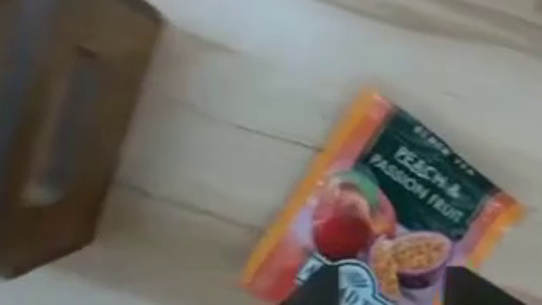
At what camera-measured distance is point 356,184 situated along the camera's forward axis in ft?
0.573

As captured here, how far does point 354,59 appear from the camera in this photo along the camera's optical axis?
0.176m

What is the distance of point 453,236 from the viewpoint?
0.561 ft

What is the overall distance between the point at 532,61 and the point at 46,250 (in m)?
0.155

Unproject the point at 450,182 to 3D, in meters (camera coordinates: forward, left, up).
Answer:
(0.171, -0.058, -0.010)

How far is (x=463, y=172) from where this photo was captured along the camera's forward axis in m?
0.171

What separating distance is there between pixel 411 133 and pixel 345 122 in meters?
0.021

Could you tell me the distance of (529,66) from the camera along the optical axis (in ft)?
0.560

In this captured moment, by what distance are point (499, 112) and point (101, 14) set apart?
0.120 m

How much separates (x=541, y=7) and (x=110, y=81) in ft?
0.440

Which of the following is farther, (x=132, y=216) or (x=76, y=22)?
(x=132, y=216)

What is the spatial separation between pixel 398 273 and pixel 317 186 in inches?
1.53

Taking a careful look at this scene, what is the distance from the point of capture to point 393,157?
0.173m

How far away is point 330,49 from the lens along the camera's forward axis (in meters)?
0.177

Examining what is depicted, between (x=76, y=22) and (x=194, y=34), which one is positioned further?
(x=194, y=34)

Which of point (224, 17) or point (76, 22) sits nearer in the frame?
point (76, 22)

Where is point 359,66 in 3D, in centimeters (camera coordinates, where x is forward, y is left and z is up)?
(17.6, -2.9, 2.7)

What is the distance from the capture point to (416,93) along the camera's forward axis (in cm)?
17.4

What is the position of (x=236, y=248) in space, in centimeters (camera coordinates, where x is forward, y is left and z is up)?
(18.1, 1.1, -3.2)

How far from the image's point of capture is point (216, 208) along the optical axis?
181mm

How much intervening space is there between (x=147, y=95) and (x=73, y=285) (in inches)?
2.64
